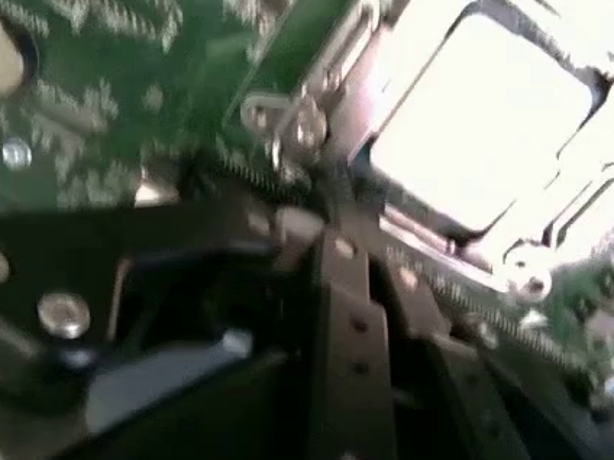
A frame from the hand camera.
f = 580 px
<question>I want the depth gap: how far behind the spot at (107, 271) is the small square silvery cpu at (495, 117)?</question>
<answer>approx. 2.2 inches</answer>
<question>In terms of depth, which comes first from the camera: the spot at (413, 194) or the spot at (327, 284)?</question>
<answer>the spot at (327, 284)</answer>
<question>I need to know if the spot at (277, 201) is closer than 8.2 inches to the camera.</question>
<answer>yes</answer>
